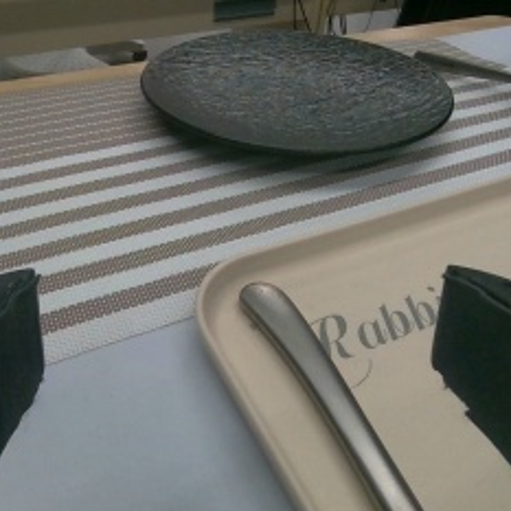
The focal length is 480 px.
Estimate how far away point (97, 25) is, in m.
1.33
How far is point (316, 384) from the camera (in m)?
0.16
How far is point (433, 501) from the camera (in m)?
0.14
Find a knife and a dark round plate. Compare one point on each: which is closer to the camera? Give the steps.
Knife: pixel (270, 310), depth ≈ 18.8 cm
Dark round plate: pixel (286, 93), depth ≈ 34.0 cm
Depths: 18.8 < 34.0
Closer to the camera: knife
